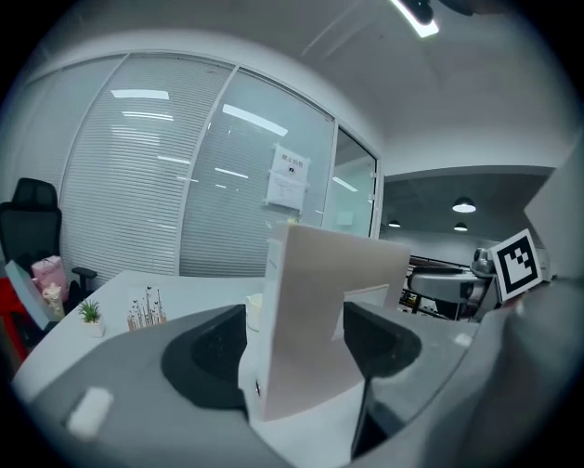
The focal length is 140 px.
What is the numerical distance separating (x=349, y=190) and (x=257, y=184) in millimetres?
1220

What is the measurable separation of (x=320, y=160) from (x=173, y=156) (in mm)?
1154

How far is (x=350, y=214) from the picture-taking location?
1748 millimetres

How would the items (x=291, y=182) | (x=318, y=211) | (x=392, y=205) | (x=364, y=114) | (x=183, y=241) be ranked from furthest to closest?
1. (x=392, y=205)
2. (x=364, y=114)
3. (x=318, y=211)
4. (x=291, y=182)
5. (x=183, y=241)

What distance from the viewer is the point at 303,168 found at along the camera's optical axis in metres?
1.101

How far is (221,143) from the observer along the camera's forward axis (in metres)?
0.790

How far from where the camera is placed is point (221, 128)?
770 mm

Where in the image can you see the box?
[319, 322]

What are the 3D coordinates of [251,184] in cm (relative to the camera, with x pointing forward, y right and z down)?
(92.8, -28.4, -34.7)

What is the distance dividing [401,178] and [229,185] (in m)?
2.207

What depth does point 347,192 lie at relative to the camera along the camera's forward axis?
1.655m

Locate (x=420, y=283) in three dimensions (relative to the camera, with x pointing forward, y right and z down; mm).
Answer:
(133, 160, 62)

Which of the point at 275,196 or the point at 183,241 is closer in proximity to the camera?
the point at 183,241

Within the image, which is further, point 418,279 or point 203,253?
point 203,253

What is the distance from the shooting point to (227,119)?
2.542 ft

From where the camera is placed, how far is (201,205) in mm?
788

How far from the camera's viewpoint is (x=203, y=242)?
81.8cm

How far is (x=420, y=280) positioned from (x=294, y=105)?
4.924ft
